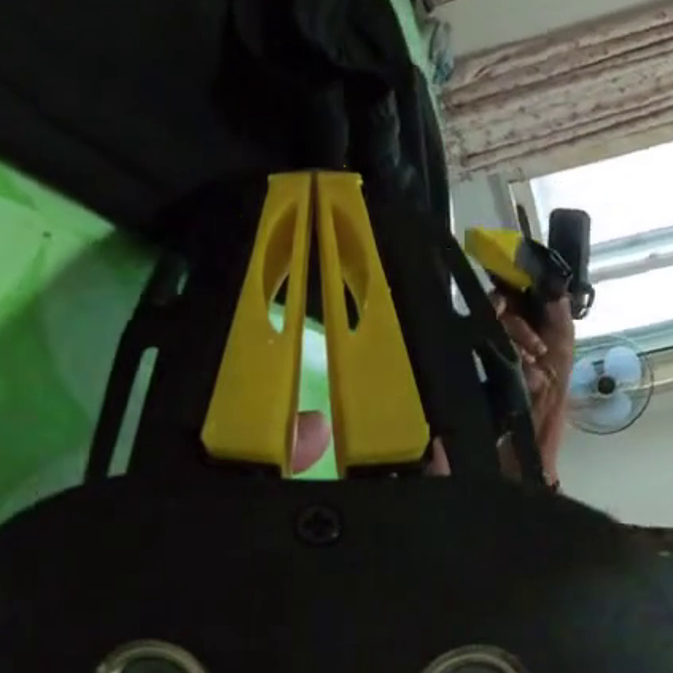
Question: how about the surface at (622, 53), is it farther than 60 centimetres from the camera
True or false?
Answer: true

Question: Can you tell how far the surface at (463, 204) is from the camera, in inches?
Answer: 84.1 inches

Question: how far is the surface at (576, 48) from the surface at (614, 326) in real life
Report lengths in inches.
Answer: 80.2 inches

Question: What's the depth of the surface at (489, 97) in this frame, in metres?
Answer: 1.612 metres

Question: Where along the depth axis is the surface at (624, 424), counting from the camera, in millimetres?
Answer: 2191 millimetres

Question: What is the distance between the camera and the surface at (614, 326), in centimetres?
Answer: 283.4 centimetres

